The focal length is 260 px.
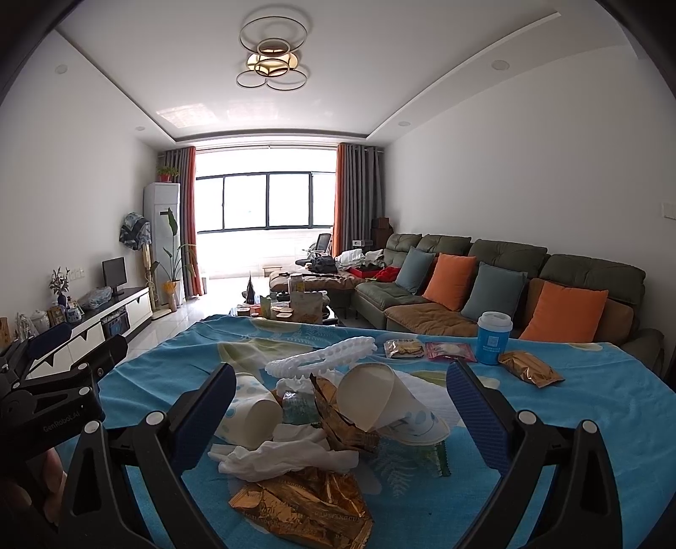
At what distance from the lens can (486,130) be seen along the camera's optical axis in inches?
66.61

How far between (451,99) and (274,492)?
2.966 m

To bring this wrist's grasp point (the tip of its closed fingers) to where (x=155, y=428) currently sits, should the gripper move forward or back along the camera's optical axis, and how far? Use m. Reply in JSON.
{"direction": "back", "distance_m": 0.076}

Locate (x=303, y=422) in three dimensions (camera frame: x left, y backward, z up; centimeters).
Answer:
(3.6, -22.5, -12.4)

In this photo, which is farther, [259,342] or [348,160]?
[348,160]

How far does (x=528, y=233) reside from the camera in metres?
1.462

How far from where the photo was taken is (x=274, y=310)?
1319mm

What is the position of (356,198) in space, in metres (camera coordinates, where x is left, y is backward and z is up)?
(-0.245, -3.773, 1.433)

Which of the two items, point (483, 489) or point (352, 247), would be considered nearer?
point (483, 489)

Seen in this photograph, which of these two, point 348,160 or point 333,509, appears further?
point 348,160

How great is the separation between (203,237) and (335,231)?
2646 mm

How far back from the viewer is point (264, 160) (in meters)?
4.072

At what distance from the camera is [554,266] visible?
3.726 feet

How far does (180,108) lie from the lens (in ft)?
6.146

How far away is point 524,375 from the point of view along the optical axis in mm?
292

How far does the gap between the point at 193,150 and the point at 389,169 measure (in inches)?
120.24

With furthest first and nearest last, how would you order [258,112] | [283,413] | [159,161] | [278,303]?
1. [159,161]
2. [258,112]
3. [278,303]
4. [283,413]

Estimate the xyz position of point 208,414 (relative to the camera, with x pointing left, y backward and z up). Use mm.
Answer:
(47, -77, -44)

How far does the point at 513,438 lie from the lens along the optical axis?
56 mm

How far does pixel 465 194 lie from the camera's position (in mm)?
2132

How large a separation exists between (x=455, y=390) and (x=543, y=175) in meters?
1.965

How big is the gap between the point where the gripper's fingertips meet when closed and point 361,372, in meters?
0.061

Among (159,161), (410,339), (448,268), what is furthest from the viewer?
(159,161)

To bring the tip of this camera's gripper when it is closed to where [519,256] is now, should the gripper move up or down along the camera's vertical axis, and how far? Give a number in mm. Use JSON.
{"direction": "up", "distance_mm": 274}

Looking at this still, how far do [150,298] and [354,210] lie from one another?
10.256 feet

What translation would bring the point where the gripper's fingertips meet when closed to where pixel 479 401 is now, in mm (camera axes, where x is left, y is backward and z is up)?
(-48, 53, -2)

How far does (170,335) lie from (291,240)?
3.255 metres
